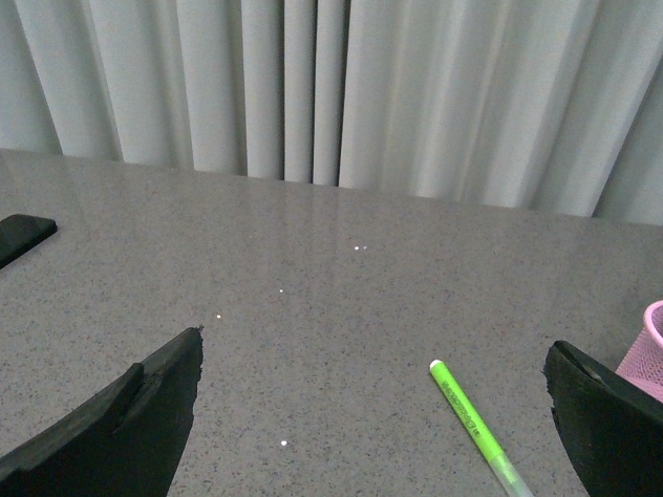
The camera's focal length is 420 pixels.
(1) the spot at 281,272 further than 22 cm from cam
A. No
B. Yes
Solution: B
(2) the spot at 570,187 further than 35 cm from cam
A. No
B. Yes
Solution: B
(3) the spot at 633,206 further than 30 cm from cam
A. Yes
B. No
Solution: A
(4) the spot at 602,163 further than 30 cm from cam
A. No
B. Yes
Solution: B
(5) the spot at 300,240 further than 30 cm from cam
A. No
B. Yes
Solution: B
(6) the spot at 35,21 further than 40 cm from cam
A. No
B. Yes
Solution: B
